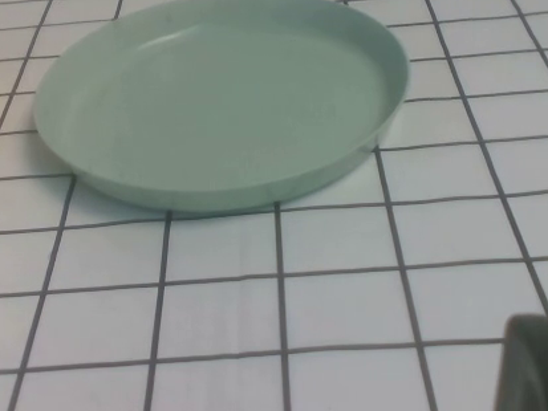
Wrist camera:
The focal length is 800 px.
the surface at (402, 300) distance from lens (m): 0.304
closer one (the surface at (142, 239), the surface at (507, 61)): surface at (142, 239)
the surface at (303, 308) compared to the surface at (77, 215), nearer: surface at (303, 308)
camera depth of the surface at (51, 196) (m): 0.363
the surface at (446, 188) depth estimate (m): 0.358
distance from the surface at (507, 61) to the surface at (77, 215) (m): 0.249
